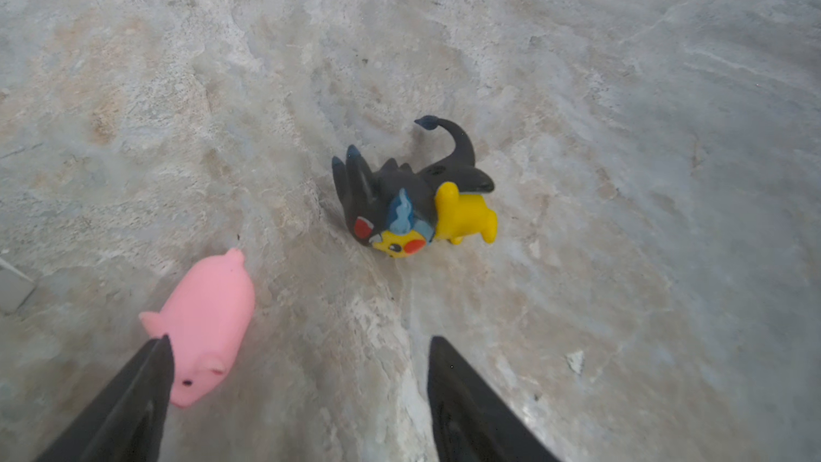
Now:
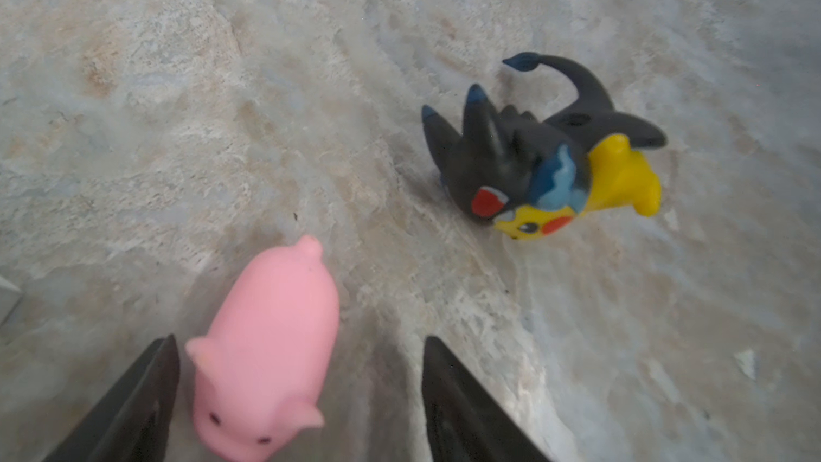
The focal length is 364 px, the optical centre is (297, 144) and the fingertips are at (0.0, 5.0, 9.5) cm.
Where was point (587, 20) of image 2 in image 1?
[491, 88]
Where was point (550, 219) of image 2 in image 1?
[406, 242]
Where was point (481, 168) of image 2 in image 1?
[357, 203]
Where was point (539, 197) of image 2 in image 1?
[390, 225]
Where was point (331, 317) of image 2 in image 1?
[246, 305]
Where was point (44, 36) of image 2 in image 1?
[65, 97]
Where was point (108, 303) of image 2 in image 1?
[95, 295]
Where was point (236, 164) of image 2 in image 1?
[198, 197]
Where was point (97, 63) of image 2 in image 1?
[102, 118]
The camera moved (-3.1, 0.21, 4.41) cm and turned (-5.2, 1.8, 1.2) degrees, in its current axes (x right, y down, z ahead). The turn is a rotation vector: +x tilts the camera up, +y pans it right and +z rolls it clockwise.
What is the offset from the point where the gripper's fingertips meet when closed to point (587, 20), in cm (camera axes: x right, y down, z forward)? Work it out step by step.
In image 1: (491, 88)
Lens distortion: small
With the camera's turn undone = (491, 88) rotated by (5.2, -1.8, -1.2) degrees = (478, 51)
Parallax in x = 478 − 587 = -109 px
Pixels from centre = 478 − 297 = 181 px
Depth = (focal length × move right − pixels from centre × move ahead) / parallax = (364 × (-3.1) − 181 × 4.41) / (-109) = (-1128.4 − 798.21) / (-109) = -1926.61 / (-109) = 17.7 cm
Right of the camera ≈ 14.1 cm
Down from the camera ≈ -5.7 cm
From the fingertips = (right, down, depth) − fingertips = (14.1, -5.7, 17.7) − (0.0, 5.0, 9.5) = (14.1, -10.7, 8.2) cm
Between the fingers? no
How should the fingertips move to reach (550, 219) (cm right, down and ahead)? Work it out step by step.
In image 1: (406, 242)
Lens distortion: small
With the camera's turn undone = (406, 242) rotated by (5.2, -1.8, -1.2) degrees = (393, 205)
Parallax in x = 393 − 550 = -157 px
Pixels from centre = 393 − 297 = 96 px
Depth = (focal length × move right − pixels from centre × move ahead) / parallax = (364 × (-3.1) − 96 × 4.41) / (-157) = (-1128.4 − 423.36) / (-157) = -1551.76 / (-157) = 9.9 cm
Right of the camera = (x − centre x) × depth / focal length = (550 − 297) × 9.9 / 364 = 6.9 cm
Down from the camera = (y − centre y) × depth / focal length = (219 − 144) × 9.9 / 364 = 2.0 cm
From the fingertips = (right, down, depth) − fingertips = (6.9, 2.0, 9.9) − (0.0, 5.0, 9.5) = (6.9, -3.0, 0.4) cm
Between the fingers? no
